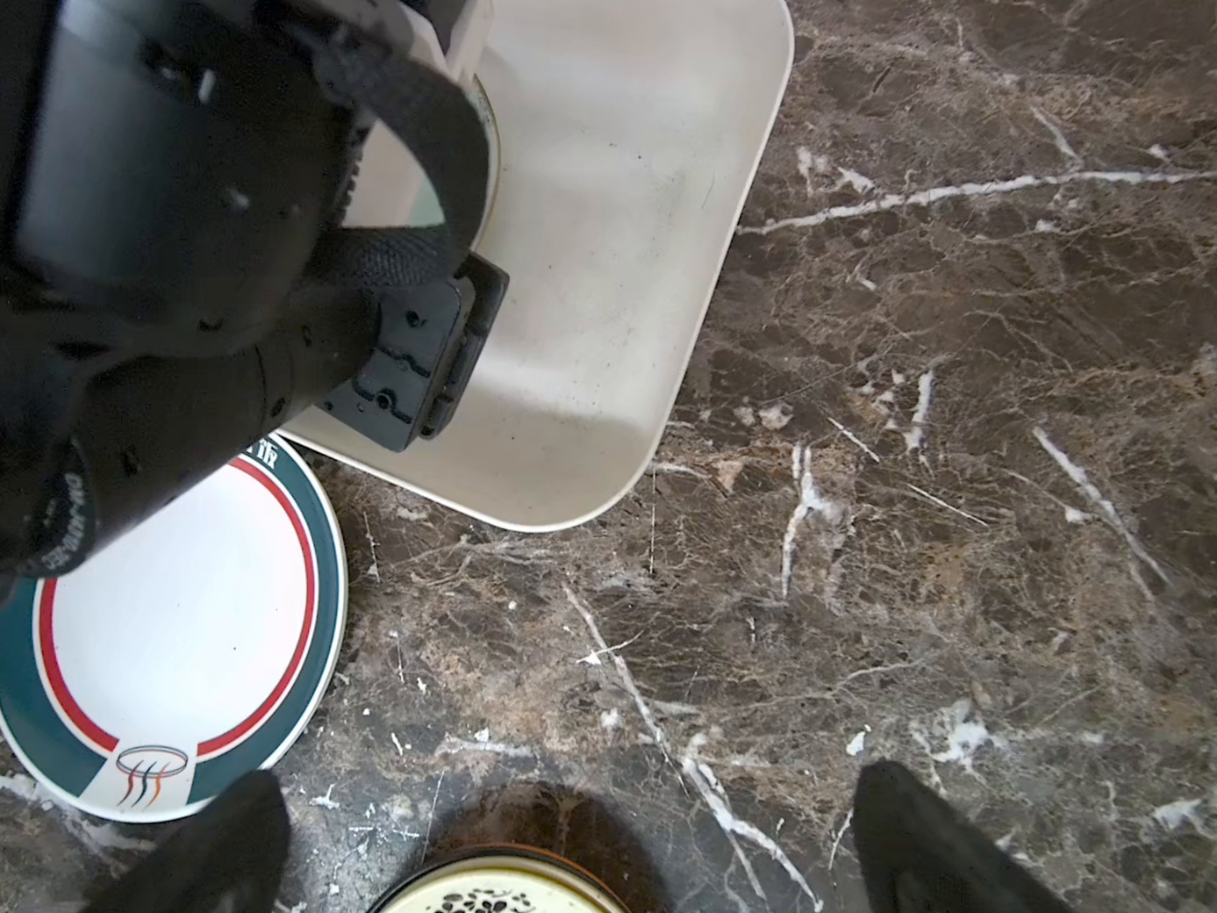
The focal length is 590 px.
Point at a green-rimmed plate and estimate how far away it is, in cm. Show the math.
Pixel: (154, 661)
Opposite edges: (15, 752), (343, 557)
Span in the image = √((343 - 15)² + (752 - 557)²) = 382 px
Real span ≈ 17.4 cm
Distance = focal length × real span / span in the image = 590 × 17.4 / 382 = 26.9 cm
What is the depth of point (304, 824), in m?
0.283
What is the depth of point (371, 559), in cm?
30.3
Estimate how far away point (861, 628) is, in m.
0.278
